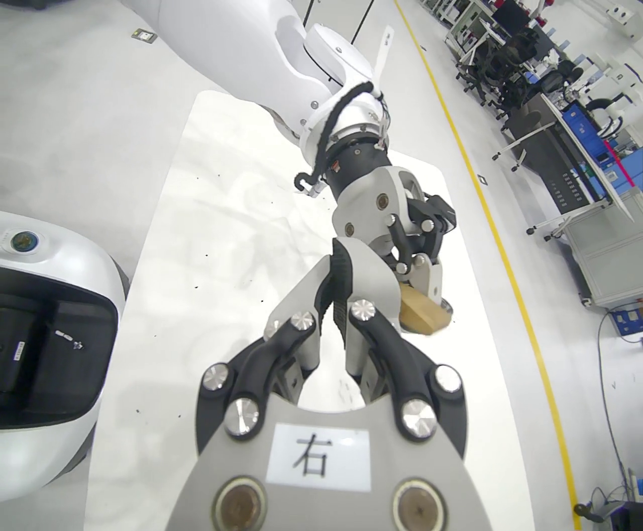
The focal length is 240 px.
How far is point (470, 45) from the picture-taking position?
4.397m

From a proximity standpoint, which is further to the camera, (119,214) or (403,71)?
(403,71)

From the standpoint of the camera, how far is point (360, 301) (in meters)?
0.085

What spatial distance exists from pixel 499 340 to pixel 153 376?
1.967 m

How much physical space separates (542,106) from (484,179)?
1.908 m

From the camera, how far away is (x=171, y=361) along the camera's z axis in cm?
25.7

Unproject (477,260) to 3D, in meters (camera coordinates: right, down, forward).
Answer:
(1.187, 0.060, 1.898)

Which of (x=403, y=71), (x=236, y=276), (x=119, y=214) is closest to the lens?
(x=236, y=276)

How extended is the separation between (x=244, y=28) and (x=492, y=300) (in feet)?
6.881

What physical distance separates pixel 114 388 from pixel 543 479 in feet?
7.076

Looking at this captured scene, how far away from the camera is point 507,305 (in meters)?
1.802

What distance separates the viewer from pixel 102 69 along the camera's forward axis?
45.98 inches

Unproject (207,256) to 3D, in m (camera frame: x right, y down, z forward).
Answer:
(-0.164, 0.004, 0.322)

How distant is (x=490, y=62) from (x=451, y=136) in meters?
2.297

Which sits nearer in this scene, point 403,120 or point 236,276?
point 236,276

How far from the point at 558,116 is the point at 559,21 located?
14.774ft

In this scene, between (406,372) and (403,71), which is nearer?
(406,372)

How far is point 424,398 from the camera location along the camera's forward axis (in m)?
0.063

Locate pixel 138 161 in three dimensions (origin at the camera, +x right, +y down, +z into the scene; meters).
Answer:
(-0.917, -0.441, 1.094)

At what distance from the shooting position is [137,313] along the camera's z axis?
263mm

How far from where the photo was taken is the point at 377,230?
0.586 feet

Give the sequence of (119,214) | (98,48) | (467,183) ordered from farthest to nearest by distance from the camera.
(467,183), (98,48), (119,214)

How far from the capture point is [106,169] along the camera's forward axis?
39.57 inches
